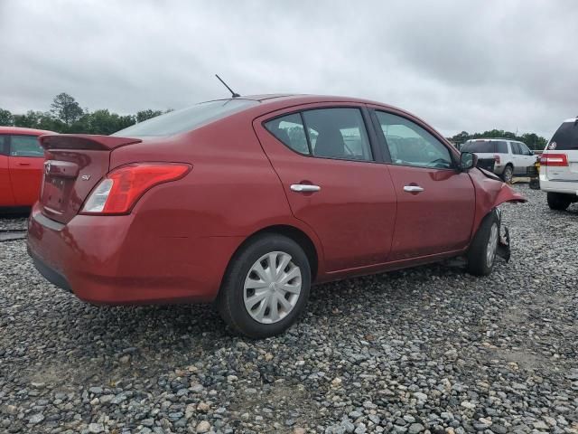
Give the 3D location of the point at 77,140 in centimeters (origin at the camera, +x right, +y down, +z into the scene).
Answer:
(-117, -42, 268)

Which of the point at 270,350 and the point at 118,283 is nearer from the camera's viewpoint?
the point at 118,283

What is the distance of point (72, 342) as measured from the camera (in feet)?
10.0

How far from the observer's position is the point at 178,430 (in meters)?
2.19

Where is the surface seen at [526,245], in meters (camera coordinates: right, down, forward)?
(3.20, 0.38, 6.52)

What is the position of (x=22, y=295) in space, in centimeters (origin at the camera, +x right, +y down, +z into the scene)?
(-216, 63, 393)

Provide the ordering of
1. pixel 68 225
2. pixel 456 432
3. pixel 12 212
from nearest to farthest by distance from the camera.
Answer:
pixel 456 432
pixel 68 225
pixel 12 212

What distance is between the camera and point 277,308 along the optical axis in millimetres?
3107

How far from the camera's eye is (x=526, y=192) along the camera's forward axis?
1572cm

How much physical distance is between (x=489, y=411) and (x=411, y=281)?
2.16 m

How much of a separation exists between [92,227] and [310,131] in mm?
1559

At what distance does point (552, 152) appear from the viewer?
9320mm

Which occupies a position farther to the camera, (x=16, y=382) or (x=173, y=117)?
(x=173, y=117)

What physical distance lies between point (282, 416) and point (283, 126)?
177cm

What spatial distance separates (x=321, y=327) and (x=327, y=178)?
103 cm

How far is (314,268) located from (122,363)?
4.46ft

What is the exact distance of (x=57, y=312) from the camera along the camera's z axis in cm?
356

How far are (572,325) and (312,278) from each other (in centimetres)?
197

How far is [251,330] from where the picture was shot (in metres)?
2.98

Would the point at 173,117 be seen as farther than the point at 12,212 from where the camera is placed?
No

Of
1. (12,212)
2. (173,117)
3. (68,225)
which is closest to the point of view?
(68,225)

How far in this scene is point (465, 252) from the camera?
465cm

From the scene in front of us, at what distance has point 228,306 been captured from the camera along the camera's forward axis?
2879 mm
